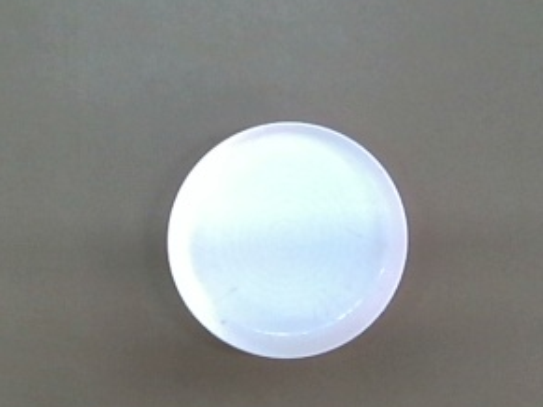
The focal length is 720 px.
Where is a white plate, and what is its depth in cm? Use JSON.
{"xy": [288, 239], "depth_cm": 56.8}
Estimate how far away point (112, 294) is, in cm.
58.4
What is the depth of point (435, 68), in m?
0.55
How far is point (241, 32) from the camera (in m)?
0.55
